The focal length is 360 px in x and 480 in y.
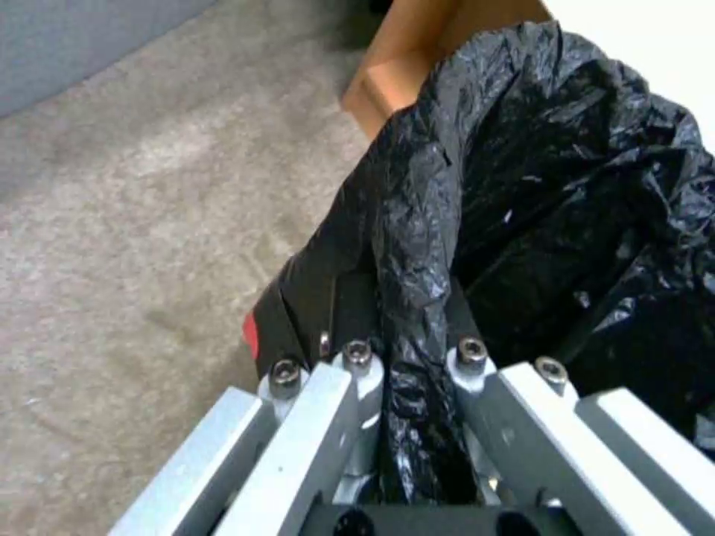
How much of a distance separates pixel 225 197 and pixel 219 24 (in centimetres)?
19.8

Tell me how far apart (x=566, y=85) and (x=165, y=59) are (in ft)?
1.37

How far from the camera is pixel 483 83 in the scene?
0.496 ft

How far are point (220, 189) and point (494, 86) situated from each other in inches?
13.23

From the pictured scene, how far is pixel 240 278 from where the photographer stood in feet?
1.29

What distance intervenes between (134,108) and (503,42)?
373 millimetres

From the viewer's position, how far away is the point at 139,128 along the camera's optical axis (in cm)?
37.4

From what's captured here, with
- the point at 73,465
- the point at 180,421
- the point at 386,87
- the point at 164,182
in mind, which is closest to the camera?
the point at 73,465

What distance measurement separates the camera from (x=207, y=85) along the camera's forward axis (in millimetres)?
439

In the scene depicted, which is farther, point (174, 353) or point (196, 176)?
point (196, 176)

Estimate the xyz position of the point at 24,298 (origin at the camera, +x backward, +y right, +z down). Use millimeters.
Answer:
(-282, -261, 18)

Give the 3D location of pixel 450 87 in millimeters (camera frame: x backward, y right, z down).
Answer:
(-143, 37, -54)

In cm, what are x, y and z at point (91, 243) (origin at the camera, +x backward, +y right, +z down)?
(-31.9, -23.5, -1.7)

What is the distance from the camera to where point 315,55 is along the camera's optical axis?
593 millimetres

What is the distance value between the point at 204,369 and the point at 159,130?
0.20 metres

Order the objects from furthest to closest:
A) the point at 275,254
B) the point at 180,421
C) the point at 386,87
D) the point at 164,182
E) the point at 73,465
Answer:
1. the point at 386,87
2. the point at 275,254
3. the point at 164,182
4. the point at 180,421
5. the point at 73,465

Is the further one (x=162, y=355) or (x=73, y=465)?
(x=162, y=355)

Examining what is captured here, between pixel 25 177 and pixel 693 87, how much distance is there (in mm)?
624

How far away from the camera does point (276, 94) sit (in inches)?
20.14

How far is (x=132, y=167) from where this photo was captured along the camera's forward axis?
35.9cm

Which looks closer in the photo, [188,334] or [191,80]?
[188,334]

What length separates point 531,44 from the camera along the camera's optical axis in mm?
155

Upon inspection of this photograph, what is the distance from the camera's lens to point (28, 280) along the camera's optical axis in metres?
0.29
